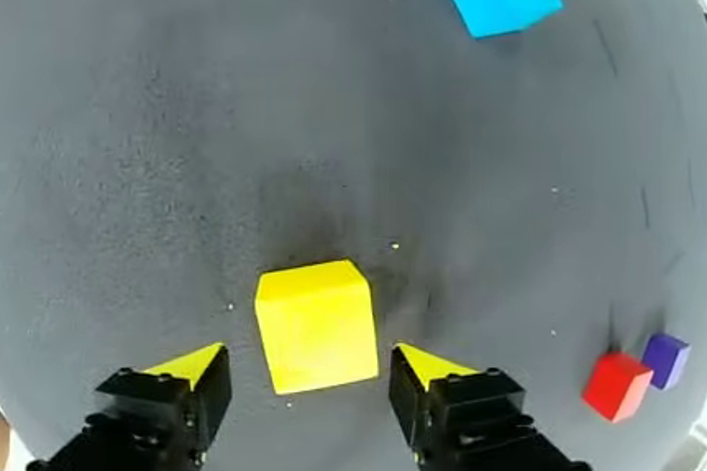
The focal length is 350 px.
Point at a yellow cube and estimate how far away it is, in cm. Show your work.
Pixel: (314, 309)
Edge pixels: (261, 336), (373, 317)
Size in the image = sqrt((373 - 261)^2 + (336 - 317)^2) = 114 px
True size ≈ 2.9 cm
Distance = focal length * true size / size in the image = 350 * 2.9 / 114 = 8.9 cm
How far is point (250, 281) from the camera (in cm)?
11.5
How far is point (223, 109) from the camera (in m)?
0.107
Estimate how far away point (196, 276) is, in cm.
11.3
